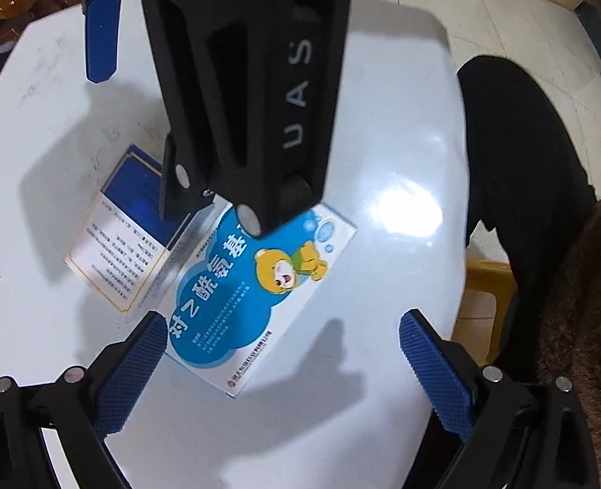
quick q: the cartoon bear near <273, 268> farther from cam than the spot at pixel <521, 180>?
no

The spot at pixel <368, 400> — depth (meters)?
around 0.167 m

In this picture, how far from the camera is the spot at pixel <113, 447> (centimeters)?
around 15.1 cm

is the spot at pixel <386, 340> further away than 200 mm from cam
no

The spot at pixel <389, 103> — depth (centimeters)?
around 18.0 cm

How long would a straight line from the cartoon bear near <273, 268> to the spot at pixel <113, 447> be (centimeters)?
around 19.3 cm

